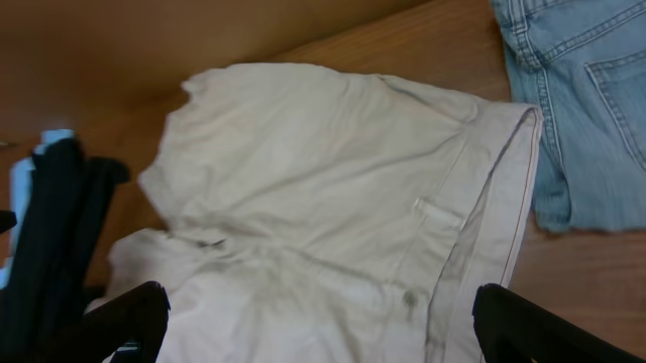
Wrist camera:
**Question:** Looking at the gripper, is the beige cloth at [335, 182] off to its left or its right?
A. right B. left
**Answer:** A

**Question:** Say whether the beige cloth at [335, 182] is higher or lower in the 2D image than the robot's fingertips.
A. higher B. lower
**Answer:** A

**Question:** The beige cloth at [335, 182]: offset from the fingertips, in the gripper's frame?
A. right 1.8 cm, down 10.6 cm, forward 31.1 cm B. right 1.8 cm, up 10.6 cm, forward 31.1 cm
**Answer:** A

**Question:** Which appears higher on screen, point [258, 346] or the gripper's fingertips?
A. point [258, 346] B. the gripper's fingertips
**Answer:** B

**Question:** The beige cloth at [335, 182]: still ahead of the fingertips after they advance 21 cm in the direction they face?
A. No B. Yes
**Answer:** B

